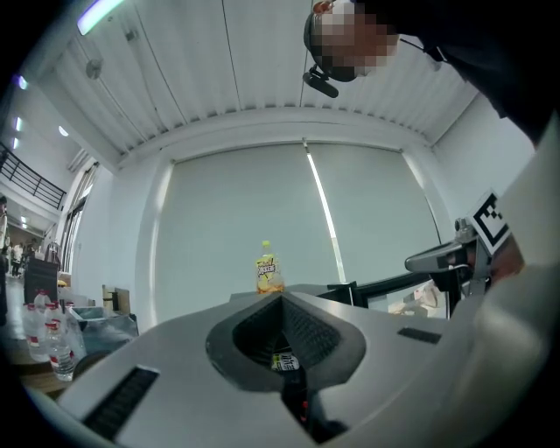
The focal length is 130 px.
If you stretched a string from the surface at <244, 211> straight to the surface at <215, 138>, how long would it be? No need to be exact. About 1.1 metres
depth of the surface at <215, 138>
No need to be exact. About 1.5 metres
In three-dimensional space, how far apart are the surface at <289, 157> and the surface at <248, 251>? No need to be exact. About 1.2 metres
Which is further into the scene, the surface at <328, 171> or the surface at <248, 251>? The surface at <328, 171>
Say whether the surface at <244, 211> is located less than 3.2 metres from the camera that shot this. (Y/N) Y
